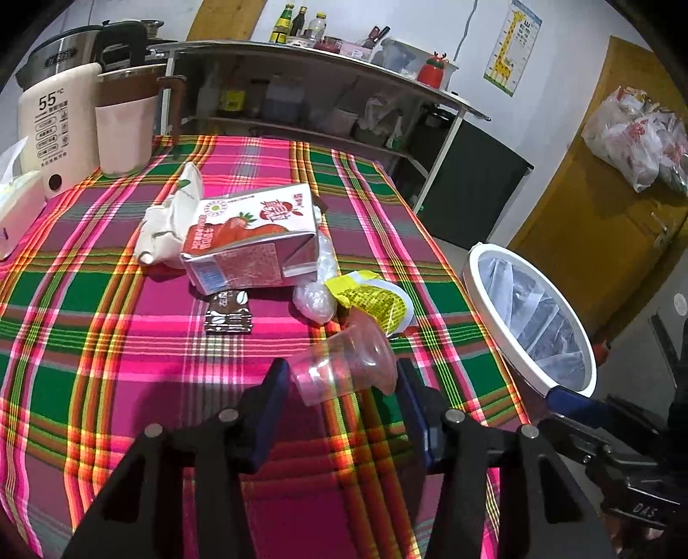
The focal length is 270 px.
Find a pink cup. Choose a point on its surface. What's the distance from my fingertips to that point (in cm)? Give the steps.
Where the fingertips would meet: pixel (339, 364), depth ≈ 13.1 cm
Pink cup: pixel (354, 360), depth ≈ 11.4 cm
Ahead = object depth - fingertip depth = 11.4 - 13.1 = -1.7 cm
Right of the fingertips ≈ 0.7 cm
Down from the fingertips ≈ -0.6 cm
Distance = √(ahead² + right² + down²) = √((-1.7)² + 0.7² + (-0.6)²) = 1.9 cm
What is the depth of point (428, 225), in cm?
137.3
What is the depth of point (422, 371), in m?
0.159
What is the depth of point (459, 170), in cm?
114.0
